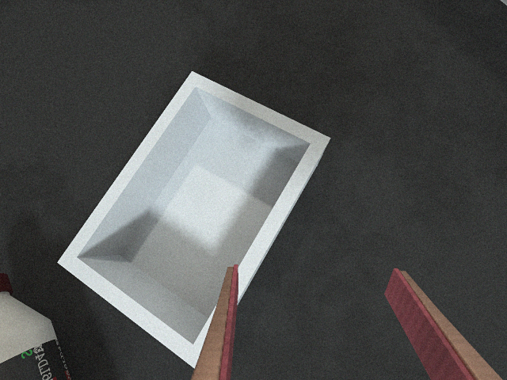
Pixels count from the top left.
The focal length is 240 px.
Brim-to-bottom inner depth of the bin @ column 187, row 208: 4 centimeters
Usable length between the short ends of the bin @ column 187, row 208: 13 centimeters
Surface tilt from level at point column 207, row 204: 0 degrees
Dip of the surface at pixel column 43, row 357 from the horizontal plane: 87 degrees
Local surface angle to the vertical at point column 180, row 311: 0 degrees
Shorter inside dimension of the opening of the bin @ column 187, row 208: 9 centimeters
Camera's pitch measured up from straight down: 14 degrees
